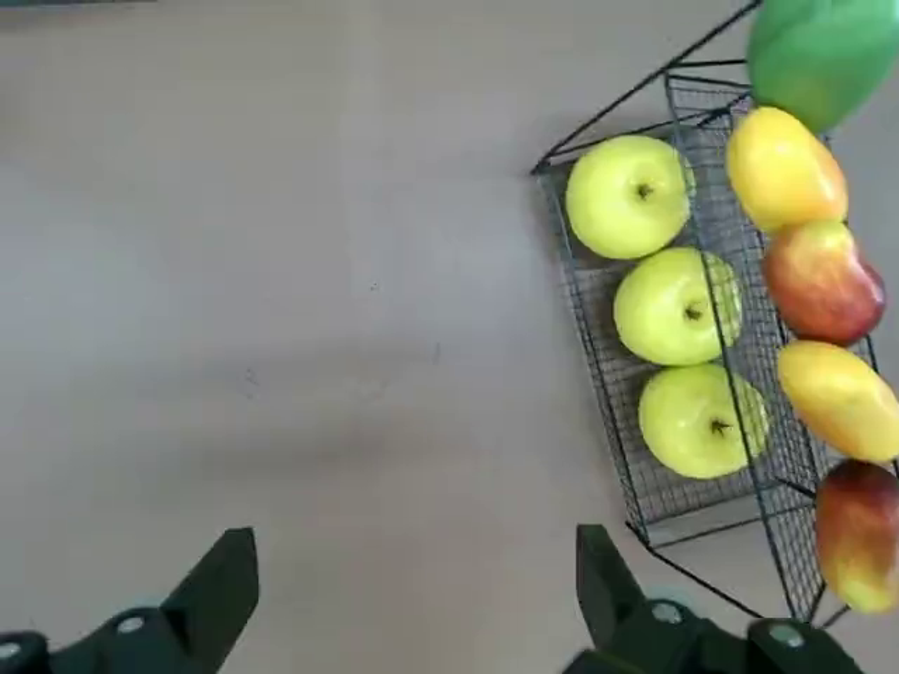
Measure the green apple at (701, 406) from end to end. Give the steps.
True size ≈ 10.4 cm
Edges: (697, 365), (710, 478)
Size in the image = √((710 - 697)² + (478 - 365)²) = 114 px
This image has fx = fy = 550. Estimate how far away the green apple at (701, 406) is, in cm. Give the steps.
Depth = focal length · true size / size in the image = 550 · 10.4 / 114 = 50.2 cm
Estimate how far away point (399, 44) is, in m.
0.551
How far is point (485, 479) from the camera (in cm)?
58.1
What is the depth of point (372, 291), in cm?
56.6
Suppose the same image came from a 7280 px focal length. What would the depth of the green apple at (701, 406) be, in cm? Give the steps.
Depth = focal length · true size / size in the image = 7280 · 10.4 / 114 = 664.1 cm
